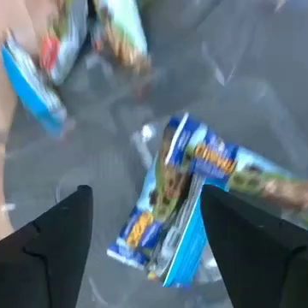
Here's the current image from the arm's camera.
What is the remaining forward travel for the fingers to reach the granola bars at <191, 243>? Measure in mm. roughly 86 millimetres
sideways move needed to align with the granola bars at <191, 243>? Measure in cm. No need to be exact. right 4 centimetres
